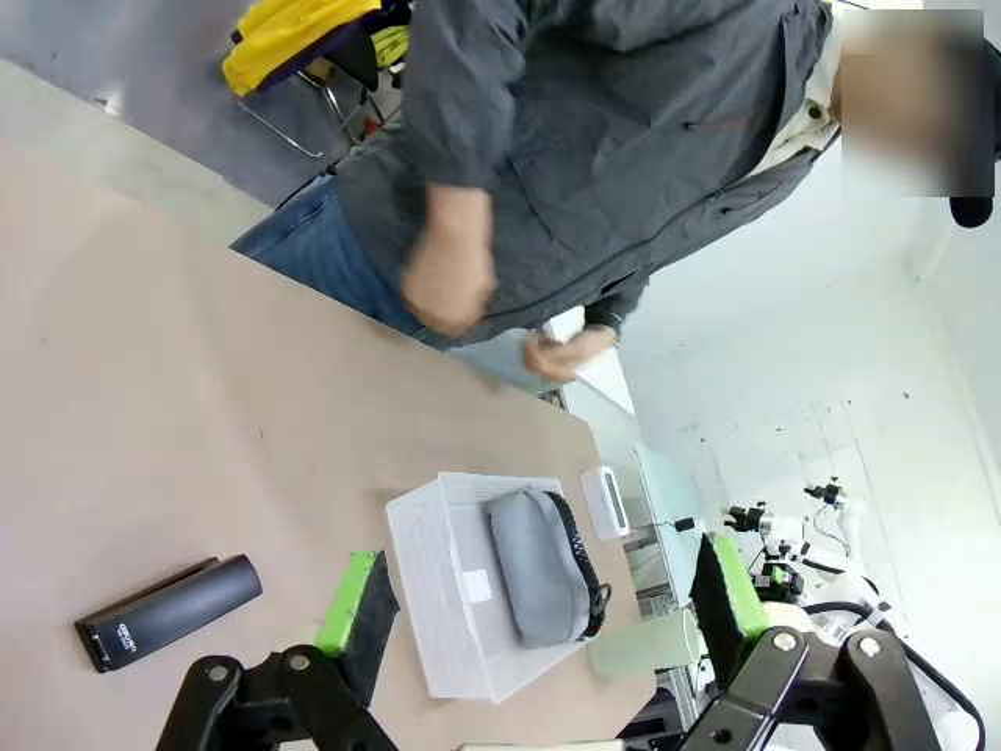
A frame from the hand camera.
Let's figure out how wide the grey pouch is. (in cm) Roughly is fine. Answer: It's about 10 cm across.
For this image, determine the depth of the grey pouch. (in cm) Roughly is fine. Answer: It's 62 cm away.
